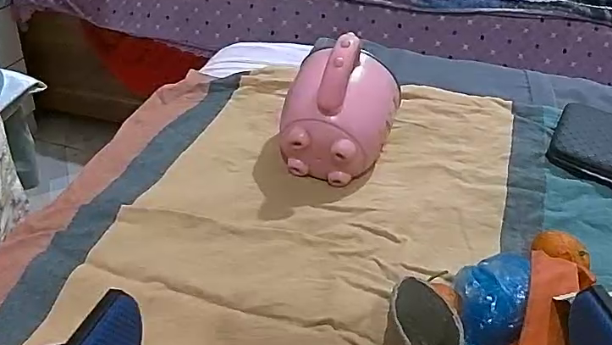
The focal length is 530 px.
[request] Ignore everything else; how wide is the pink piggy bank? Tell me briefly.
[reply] It measures about 69 mm.
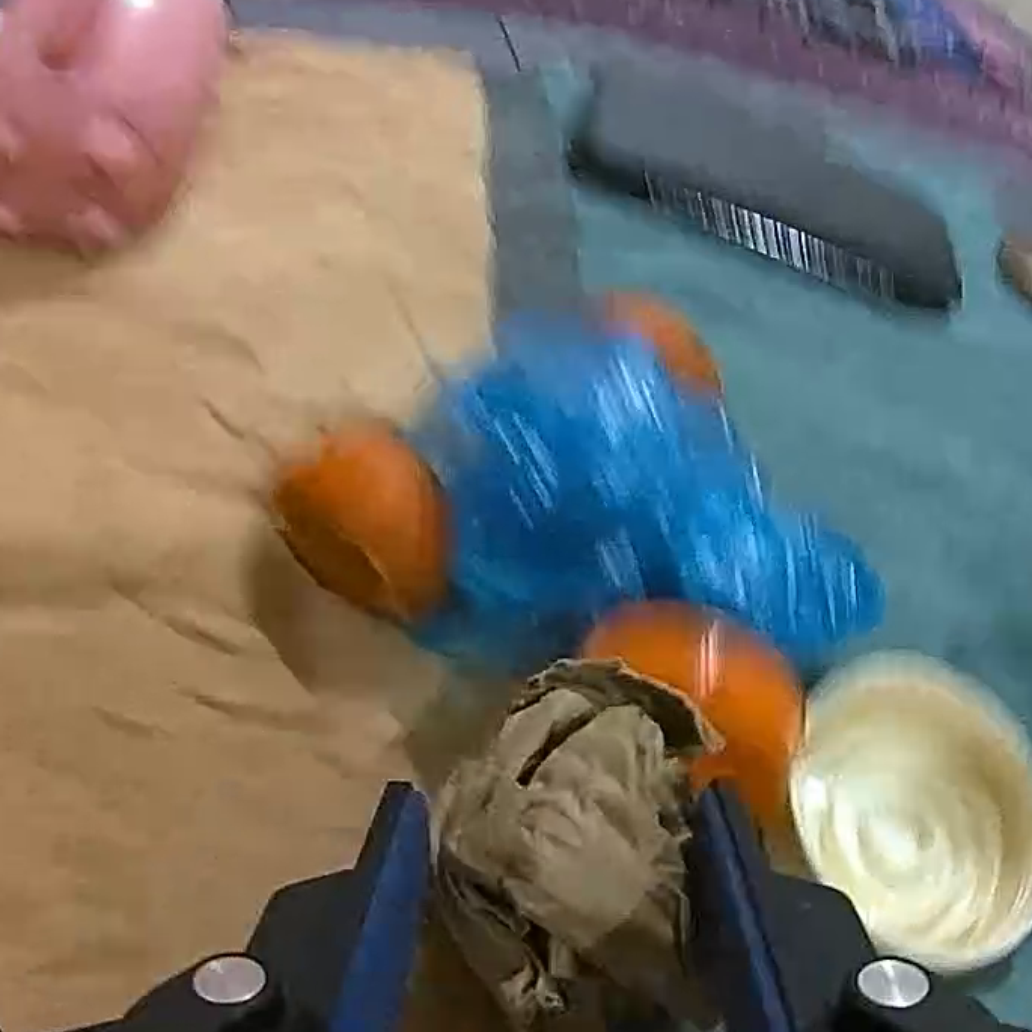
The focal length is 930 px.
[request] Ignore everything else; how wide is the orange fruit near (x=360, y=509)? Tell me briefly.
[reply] It measures about 34 mm.
